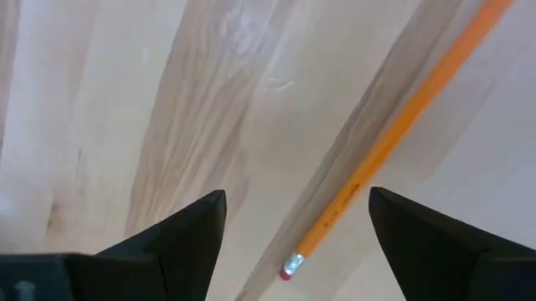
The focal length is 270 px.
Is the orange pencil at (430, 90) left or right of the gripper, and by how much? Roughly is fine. 5 cm right, approximately.
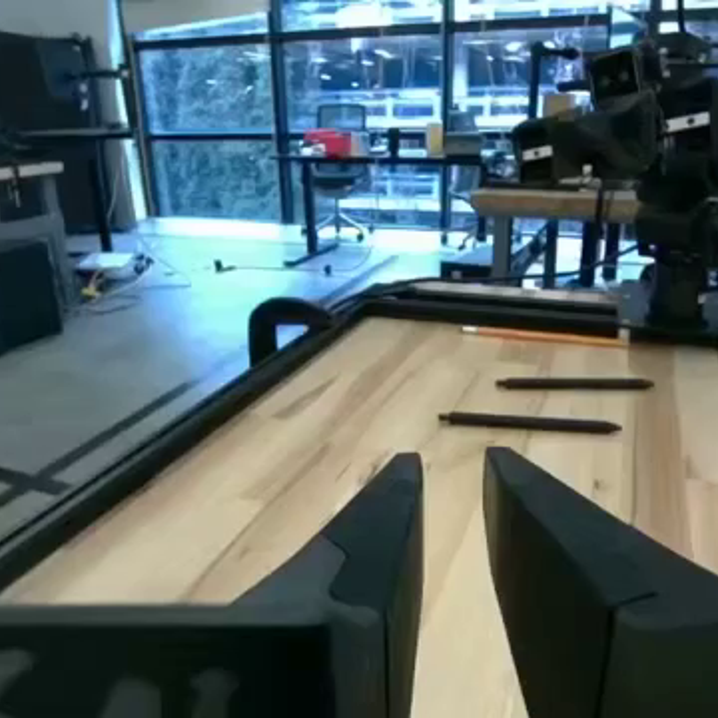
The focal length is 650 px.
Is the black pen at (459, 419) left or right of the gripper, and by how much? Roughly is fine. 5 cm right, approximately.
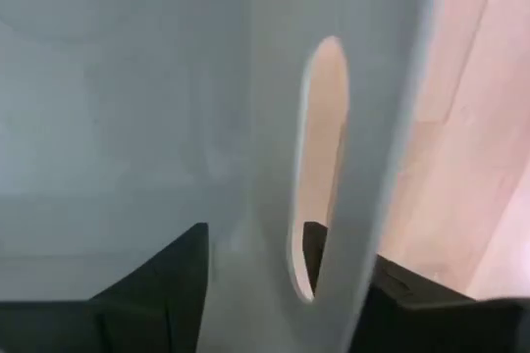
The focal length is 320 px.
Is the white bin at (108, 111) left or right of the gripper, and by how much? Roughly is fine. 5 cm left, approximately.
